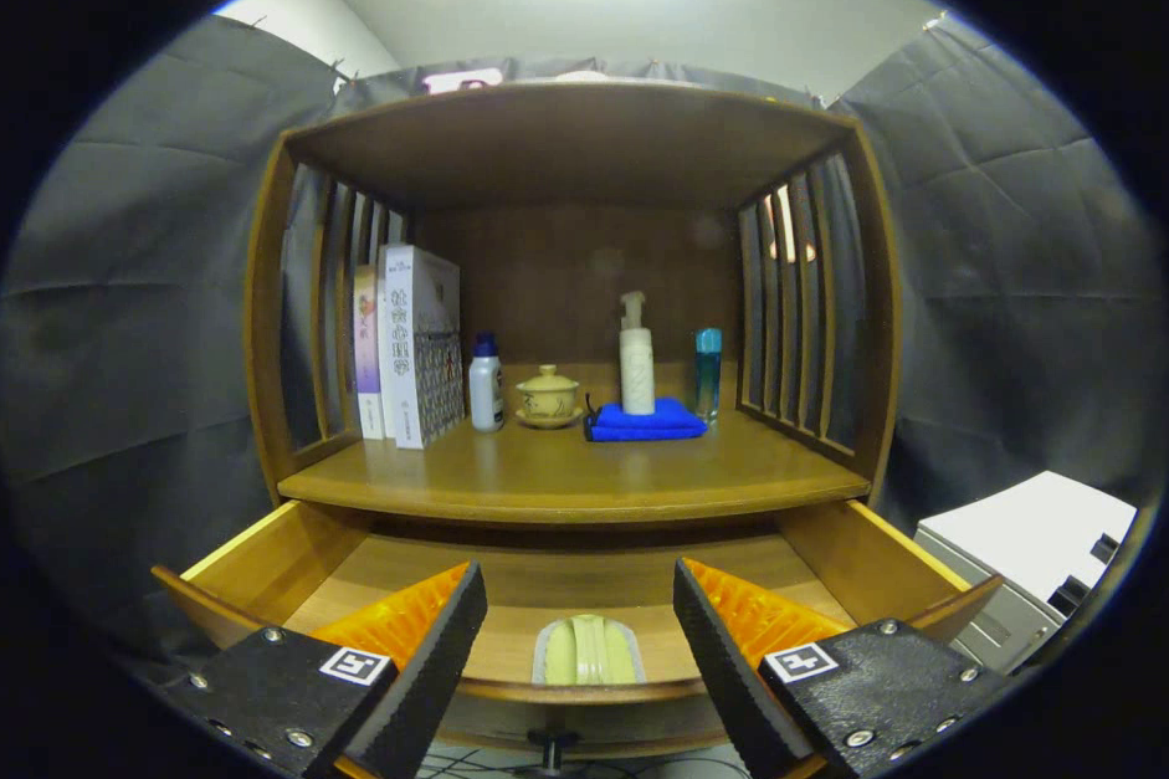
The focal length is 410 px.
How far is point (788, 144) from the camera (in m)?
0.300
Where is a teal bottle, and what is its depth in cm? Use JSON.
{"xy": [708, 373], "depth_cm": 51.3}
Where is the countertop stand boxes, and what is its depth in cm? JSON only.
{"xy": [416, 349], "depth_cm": 40.3}
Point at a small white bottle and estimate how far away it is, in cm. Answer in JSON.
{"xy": [485, 384], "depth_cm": 47.8}
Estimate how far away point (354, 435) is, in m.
0.430
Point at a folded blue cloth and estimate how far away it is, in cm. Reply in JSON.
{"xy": [647, 423], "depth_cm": 45.8}
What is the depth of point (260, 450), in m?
0.268
